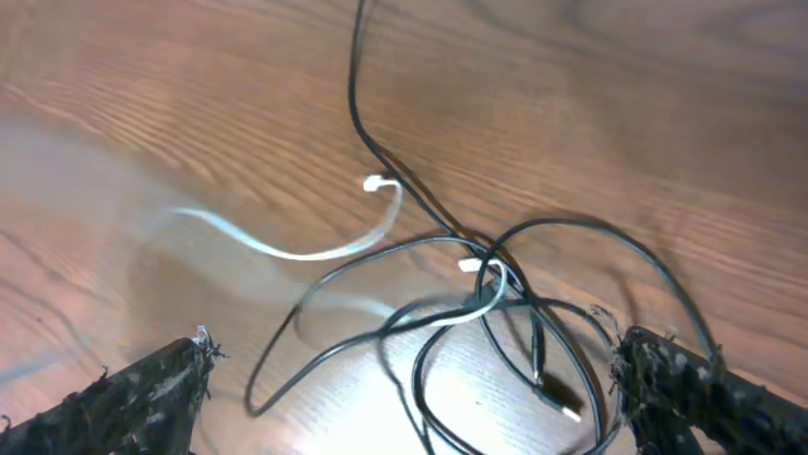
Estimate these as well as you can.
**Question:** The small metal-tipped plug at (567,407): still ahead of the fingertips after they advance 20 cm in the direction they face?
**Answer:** no

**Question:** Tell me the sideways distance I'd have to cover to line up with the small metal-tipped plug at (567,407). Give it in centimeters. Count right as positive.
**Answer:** +11.9

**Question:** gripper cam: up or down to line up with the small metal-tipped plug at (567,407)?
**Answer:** down

